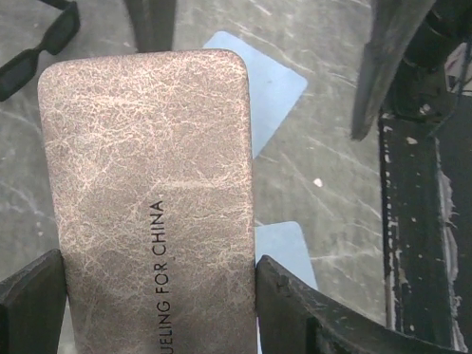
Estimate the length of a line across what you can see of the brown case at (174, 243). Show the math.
True size ~ 6.4 cm
Edges: (61, 248), (252, 241)
Size in pixels = sqrt((252 - 61)**2 + (248 - 241)**2) = 191 px
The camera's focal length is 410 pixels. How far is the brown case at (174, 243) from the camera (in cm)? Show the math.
Depth = focal length * true size / size in pixels = 410 * 6.4 / 191 = 13.7 cm
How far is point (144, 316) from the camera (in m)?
0.141
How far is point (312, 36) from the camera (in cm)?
53.4
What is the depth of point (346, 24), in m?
0.545
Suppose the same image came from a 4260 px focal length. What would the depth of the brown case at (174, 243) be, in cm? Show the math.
Depth = focal length * true size / size in pixels = 4260 * 6.4 / 191 = 142.7 cm
